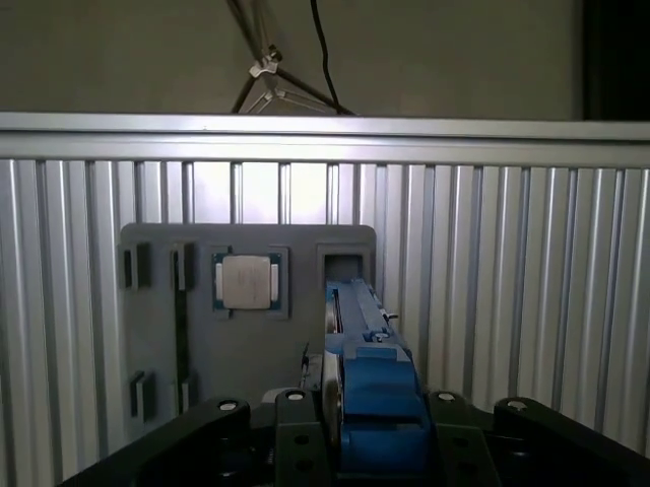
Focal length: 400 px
Query: Where along the depth axis is pixel <579, 248>, counting from the camera? No need to be exact.
Result: Roughly 333 millimetres from the viewpoint.
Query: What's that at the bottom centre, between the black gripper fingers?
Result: It's a blue device or part with some metal along its left side.
Query: Quick one: the spot at <367, 390> nearer the lens than the spot at <244, 345>? (yes/no)
Result: yes
Query: Pixel <322, 253> and pixel <93, 57>: which is further from the camera?
Result: Pixel <93, 57> is the farther one.
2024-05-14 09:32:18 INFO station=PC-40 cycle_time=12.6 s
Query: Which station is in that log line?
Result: PC-40
Query: Is it pixel <294, 55> or pixel <137, 369> that's closer to the camera?
Result: Pixel <137, 369> sits closer.
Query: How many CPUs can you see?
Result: Just one.
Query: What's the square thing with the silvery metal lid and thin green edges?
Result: It looks like a computer processor (CPU).
